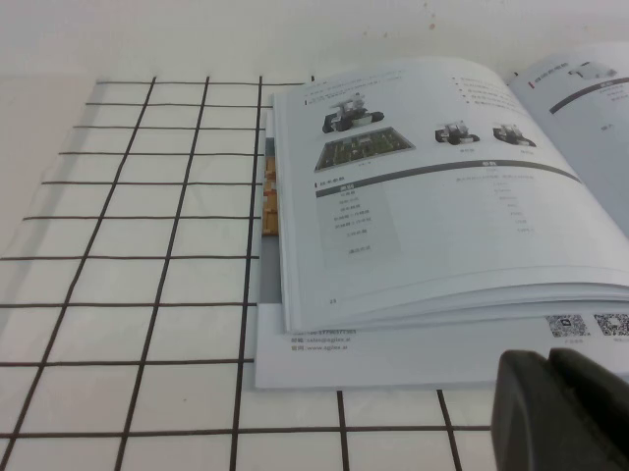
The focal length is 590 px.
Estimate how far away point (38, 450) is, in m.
0.277
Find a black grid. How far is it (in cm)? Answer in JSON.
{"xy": [344, 429], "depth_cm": 28.7}
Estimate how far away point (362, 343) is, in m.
0.327
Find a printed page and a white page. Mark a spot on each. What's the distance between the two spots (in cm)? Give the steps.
Printed page: at (425, 190), depth ≈ 38.7 cm
White page: at (444, 355), depth ≈ 32.1 cm
Difference in the image plane ≈ 9.5 cm
Depth difference = 38.7 - 32.1 = 6.6 cm
Distance = √(difference in the image plane² + depth difference²) = √(9.5² + 6.6²) = 11.6 cm
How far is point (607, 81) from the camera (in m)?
0.499
